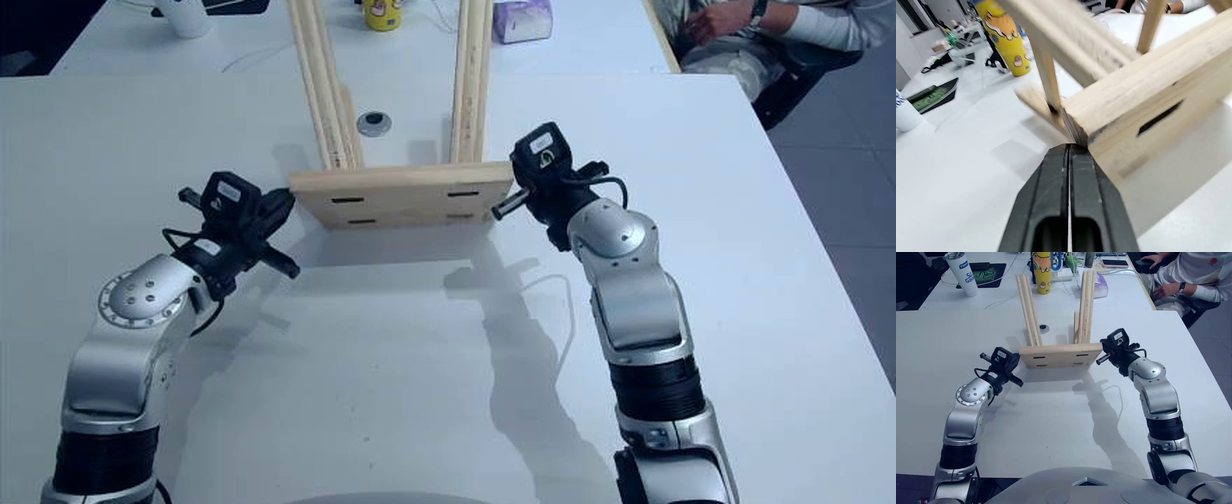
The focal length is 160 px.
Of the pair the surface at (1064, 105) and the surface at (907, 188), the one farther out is the surface at (907, 188).
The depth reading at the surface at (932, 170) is twenty-nine centimetres.
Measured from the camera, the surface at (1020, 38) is forty-nine centimetres away.
